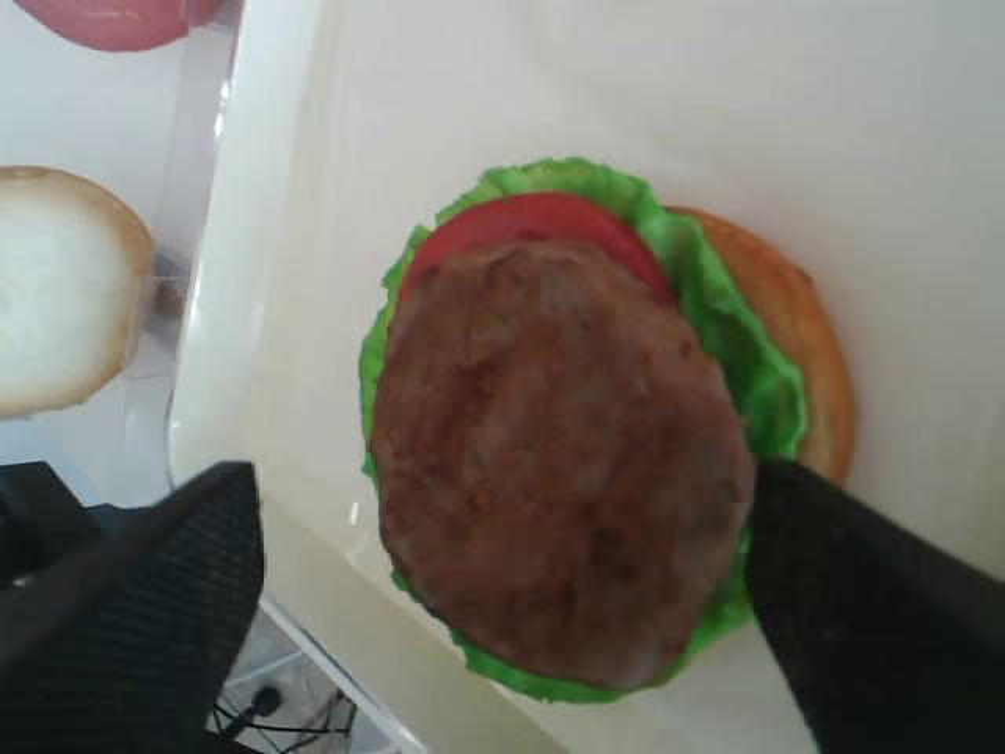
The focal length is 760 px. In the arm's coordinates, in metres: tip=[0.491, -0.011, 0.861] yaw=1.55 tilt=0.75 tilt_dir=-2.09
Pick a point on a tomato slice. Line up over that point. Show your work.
Tomato slice: at (534, 230)
Where the gripper would land: (506, 508)
Offset right in the image ≈ -0.022 m (measured in the arm's xy plane; from this camera angle, the point appears right of the landing spot)
Offset up in the image ≈ 0.050 m
Image right, in the arm's axes = (cos(yaw), sin(yaw)) = (cos(1.55), sin(1.55)) = (0.021, 1.000)
Image up, in the arm's axes = (-sin(yaw), cos(yaw)) = (-1.000, 0.021)
Move = offset right * image right + offset up * image up = -0.022 * (0.021, 1.000) + 0.050 * (-1.000, 0.021) = (-0.050, -0.021) m
Goal = tip + move = (0.491, -0.011) + (-0.050, -0.021) = (0.441, -0.032) m
Distance to move = sqrt((-0.050)^2 + (-0.021)^2) = 0.054 m
Lined up already (within 0.02 m)? 0.054 >= 0.02, so no
